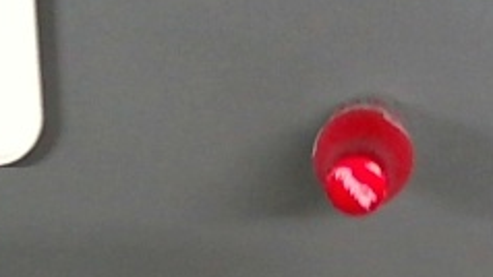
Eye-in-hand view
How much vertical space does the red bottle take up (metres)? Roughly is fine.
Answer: In this pose, the height of the red bottle is 0.19 meters.
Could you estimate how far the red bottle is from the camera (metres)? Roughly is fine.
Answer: The red bottle lies at roughly 0.34 meters from the camera.
